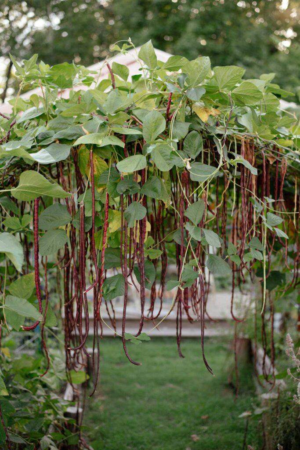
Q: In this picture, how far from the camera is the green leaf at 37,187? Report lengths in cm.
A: 149.1
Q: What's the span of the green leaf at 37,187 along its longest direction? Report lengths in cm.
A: 14.0
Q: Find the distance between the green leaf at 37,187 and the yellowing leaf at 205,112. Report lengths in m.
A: 0.486
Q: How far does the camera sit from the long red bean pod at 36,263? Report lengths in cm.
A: 159.7
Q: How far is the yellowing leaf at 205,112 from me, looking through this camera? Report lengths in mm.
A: 1649
